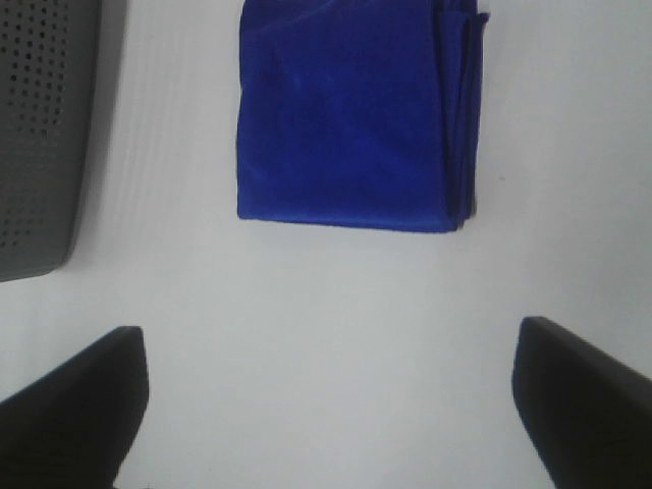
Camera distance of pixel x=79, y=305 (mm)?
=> 498 mm
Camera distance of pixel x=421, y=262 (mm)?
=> 330 mm
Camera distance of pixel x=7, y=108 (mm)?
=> 404 mm
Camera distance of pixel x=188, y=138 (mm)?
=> 429 mm
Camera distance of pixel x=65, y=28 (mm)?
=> 439 mm
